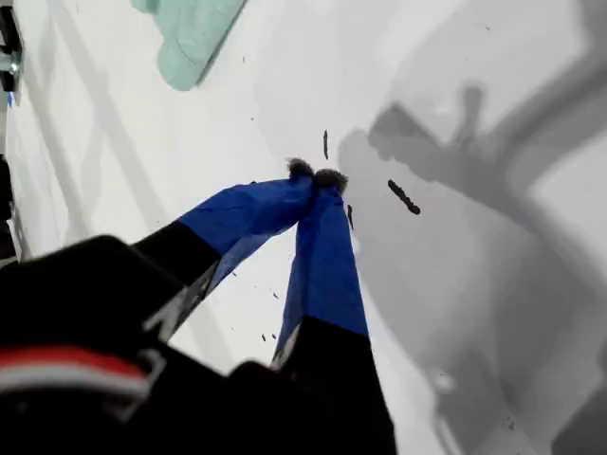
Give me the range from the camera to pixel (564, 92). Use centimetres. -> 12.6 centimetres
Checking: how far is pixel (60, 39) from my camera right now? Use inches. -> 14.9 inches
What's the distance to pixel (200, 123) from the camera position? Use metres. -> 0.251 metres
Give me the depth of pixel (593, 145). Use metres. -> 0.125 metres
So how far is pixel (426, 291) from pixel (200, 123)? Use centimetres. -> 15.0 centimetres
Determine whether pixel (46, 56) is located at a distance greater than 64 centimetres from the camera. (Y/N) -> N
